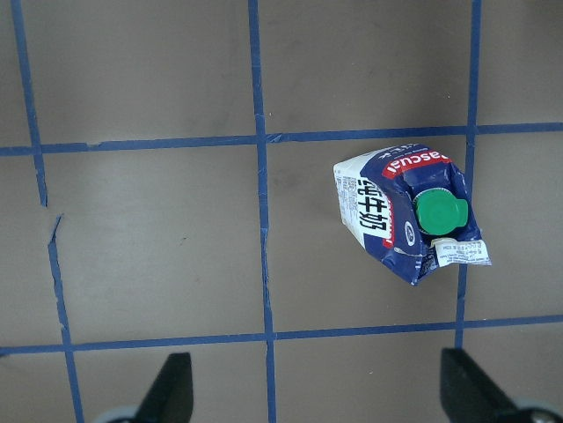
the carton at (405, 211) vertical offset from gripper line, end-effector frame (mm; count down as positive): -42
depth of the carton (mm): 292
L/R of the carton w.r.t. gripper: right
